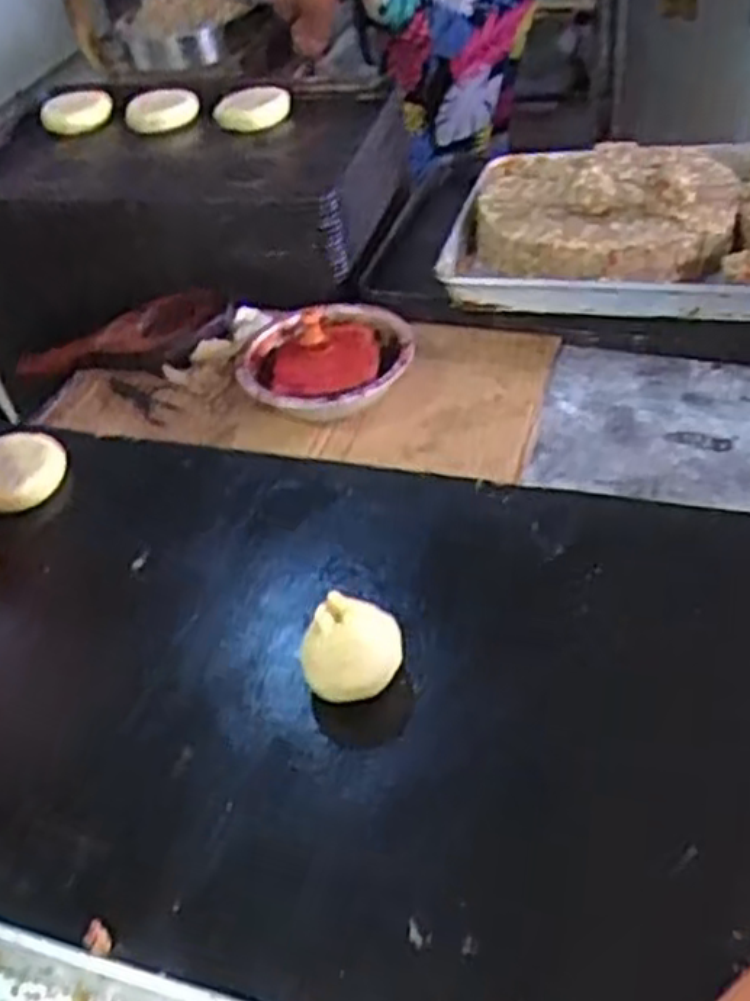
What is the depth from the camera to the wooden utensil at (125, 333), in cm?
118.2
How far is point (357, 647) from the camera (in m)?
0.734
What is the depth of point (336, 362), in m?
1.049
